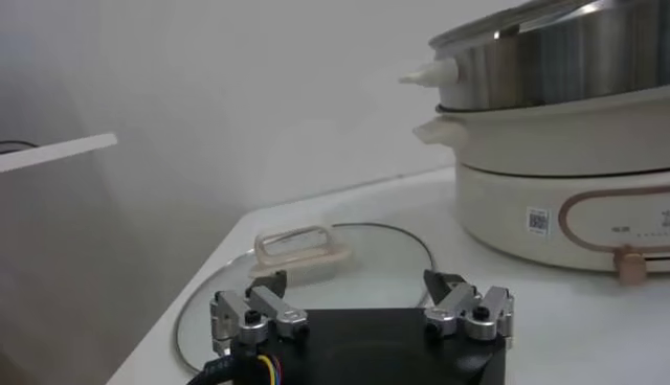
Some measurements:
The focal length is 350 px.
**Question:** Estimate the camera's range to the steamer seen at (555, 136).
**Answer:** Approx. 0.255 meters.

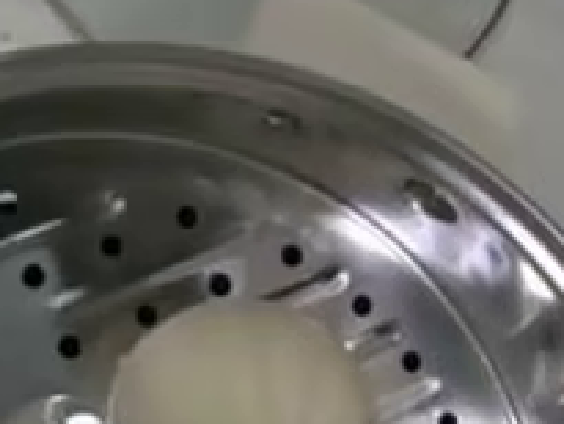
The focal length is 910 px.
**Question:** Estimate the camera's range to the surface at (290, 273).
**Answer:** Approx. 0.278 meters.

